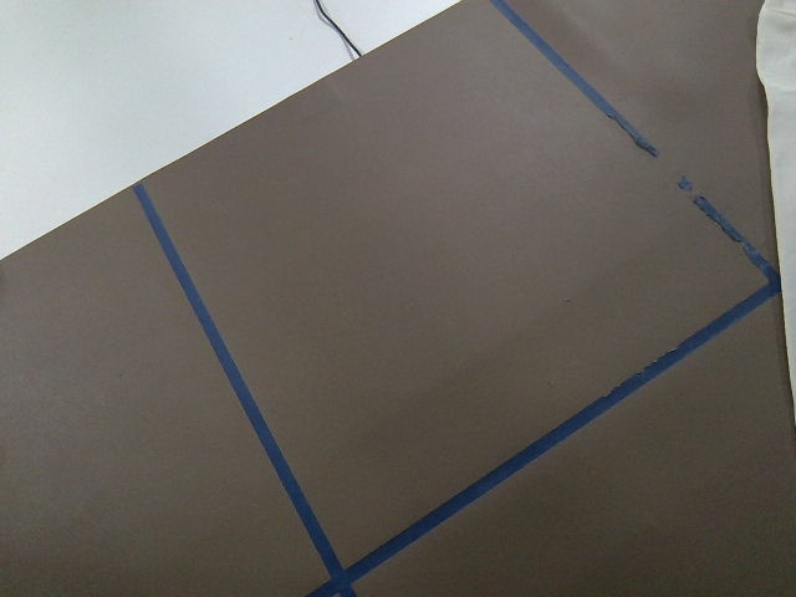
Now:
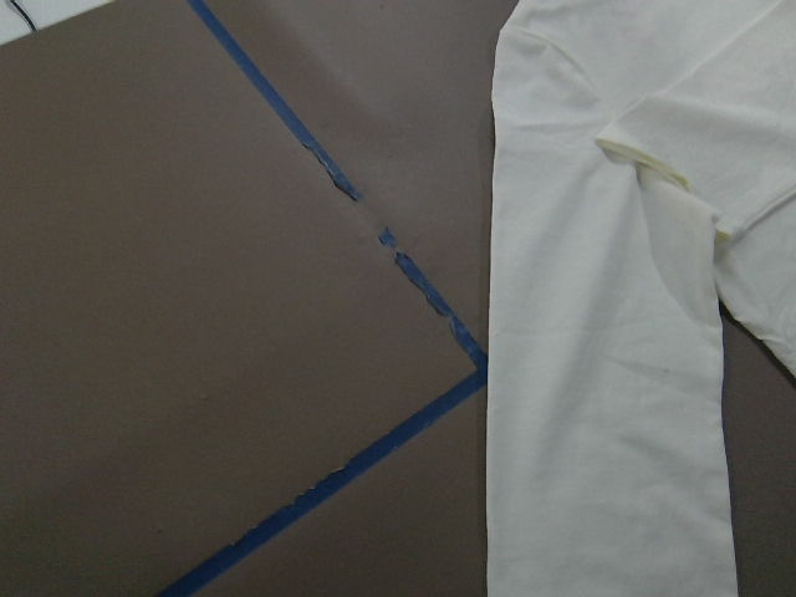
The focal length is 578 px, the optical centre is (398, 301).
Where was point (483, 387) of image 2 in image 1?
[777, 294]
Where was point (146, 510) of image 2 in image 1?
[538, 372]
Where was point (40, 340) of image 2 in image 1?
[443, 261]
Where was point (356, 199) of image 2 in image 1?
[656, 155]
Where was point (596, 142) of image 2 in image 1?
out of view
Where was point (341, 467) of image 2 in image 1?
[674, 347]
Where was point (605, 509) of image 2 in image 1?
out of view
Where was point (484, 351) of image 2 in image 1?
[774, 268]
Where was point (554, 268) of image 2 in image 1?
out of view
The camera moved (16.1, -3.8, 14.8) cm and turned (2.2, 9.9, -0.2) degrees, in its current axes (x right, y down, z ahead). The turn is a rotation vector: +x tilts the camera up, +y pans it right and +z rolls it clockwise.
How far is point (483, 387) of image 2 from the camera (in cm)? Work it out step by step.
In image 1: (777, 294)
Lens distortion: small
Corrected for the turn = (777, 294) rotated by (-2.2, -9.9, 0.2) degrees = (648, 317)
Disparity in x = 648 − 483 = 165 px
Pixels from centre = 648 − 398 = 250 px
Depth = (focal length × move right − pixels from centre × move ahead) / disparity = (578 × 16.1 − 250 × 14.8) / 165 = (9305.8 − 3700) / 165 = 5605.8 / 165 = 34.0 cm
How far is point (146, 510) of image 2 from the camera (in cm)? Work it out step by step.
In image 1: (538, 372)
Lens distortion: small
Corrected for the turn = (538, 372) rotated by (-2.2, -9.9, 0.2) degrees = (436, 393)
Disparity in x = 436 − 146 = 290 px
Pixels from centre = 436 − 398 = 38 px
Depth = (focal length × move right − pixels from centre × move ahead) / disparity = (578 × 16.1 − 38 × 14.8) / 290 = (9305.8 − 562.4) / 290 = 8743.4 / 290 = 30.1 cm
